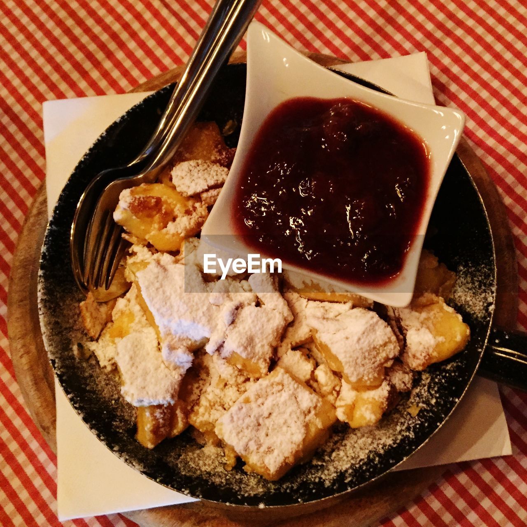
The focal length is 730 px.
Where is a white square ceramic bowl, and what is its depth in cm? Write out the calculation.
Position in the image: (324, 83)
Endpoints: (248, 68), (423, 235)
Apparent size = √((423 - 248)² + (235 - 68)²) = 242 px
Actual size ≈ 10.6 cm
Depth = focal length × actual size / apparent size = 730 × 10.6 / 242 = 32.0 cm
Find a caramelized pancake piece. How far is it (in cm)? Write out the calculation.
Position in the image: (276, 424)
Endpoints: (229, 445), (325, 401)
Apparent size = √((325 - 229)² + (445 - 401)²) = 106 px
Actual size ≈ 4.7 cm
Depth = focal length × actual size / apparent size = 730 × 4.7 / 106 = 32.4 cm
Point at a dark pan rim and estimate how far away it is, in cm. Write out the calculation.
Position in the image: (227, 504)
Endpoints: (41, 311), (461, 393)
Apparent size = √((461 - 41)² + (393 - 311)²) = 428 px
Actual size ≈ 20.6 cm
Depth = focal length × actual size / apparent size = 730 × 20.6 / 428 = 35.1 cm
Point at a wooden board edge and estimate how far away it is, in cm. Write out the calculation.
Position in the image: (207, 513)
Endpoints: (11, 355), (513, 325)
Apparent size = √((513 - 11)² + (355 - 325)²) = 503 px
Actual size ≈ 26.8 cm
Depth = focal length × actual size / apparent size = 730 × 26.8 / 503 = 38.9 cm
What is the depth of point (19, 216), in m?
0.42
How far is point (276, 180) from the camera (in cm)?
31.5
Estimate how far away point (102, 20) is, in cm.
45.3
